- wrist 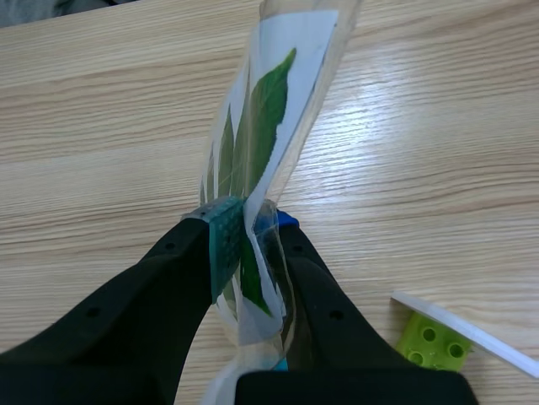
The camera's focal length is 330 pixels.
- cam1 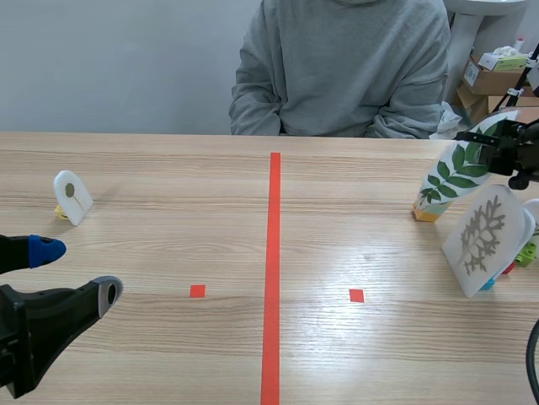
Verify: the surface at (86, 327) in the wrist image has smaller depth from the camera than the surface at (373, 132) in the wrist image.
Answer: Yes
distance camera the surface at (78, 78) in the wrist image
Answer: 12.2in
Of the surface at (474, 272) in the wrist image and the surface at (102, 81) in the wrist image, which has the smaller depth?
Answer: The surface at (474, 272) in the wrist image
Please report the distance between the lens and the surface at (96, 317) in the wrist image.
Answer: 2.5in
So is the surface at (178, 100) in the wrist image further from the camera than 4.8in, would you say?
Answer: Yes
